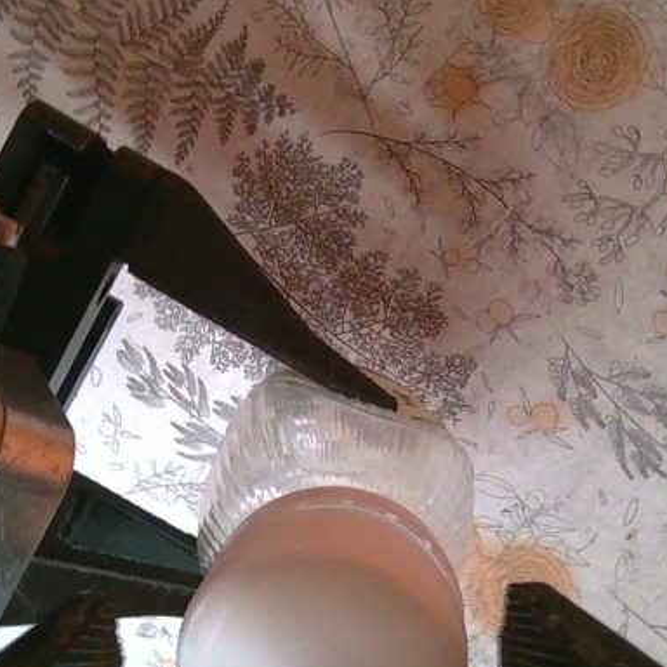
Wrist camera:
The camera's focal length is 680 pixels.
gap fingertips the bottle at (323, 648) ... 0.6 cm.
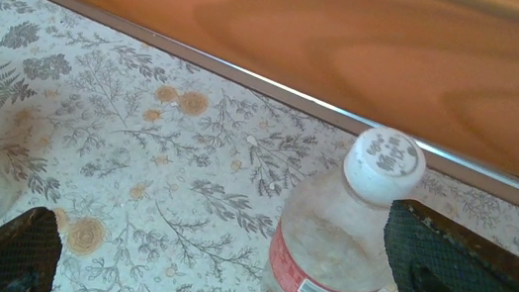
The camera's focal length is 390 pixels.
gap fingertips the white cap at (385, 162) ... 9.5 cm.
